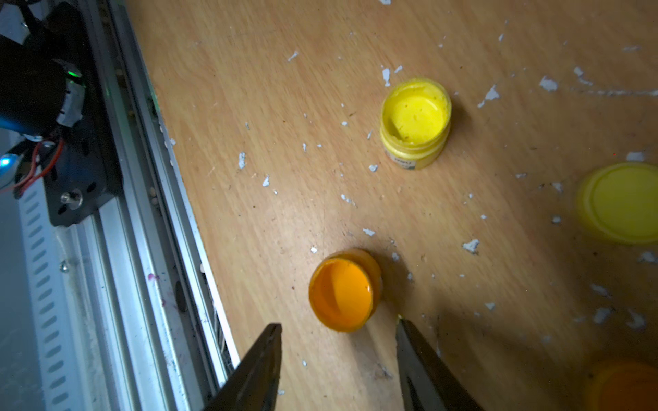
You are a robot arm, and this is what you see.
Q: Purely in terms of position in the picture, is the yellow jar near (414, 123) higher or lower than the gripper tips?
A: higher
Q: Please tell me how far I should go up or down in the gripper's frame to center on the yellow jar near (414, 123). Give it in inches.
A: 2.8 inches up
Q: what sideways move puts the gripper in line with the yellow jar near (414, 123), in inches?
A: 1.4 inches to the right
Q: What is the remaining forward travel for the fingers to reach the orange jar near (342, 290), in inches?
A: 0.6 inches
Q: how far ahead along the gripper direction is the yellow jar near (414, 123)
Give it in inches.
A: 1.9 inches
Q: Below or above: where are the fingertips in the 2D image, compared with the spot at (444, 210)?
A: below
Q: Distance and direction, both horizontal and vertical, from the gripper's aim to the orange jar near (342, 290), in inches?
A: 0.1 inches to the right, then 0.3 inches up
